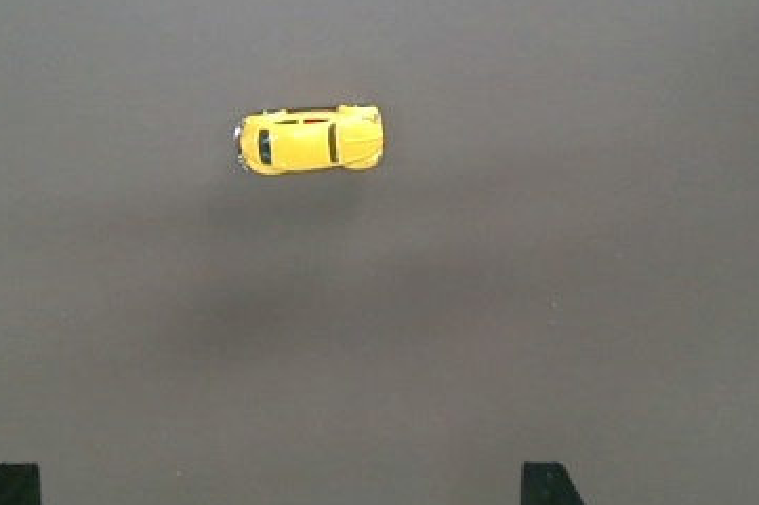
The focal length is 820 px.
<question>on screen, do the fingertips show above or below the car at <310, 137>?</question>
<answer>In the picture, the fingertips are below the car at <310, 137>.</answer>
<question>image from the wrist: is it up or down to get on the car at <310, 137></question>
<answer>That's a move up.</answer>
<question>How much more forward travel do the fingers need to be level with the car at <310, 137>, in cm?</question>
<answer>Close to 43.0 cm.</answer>
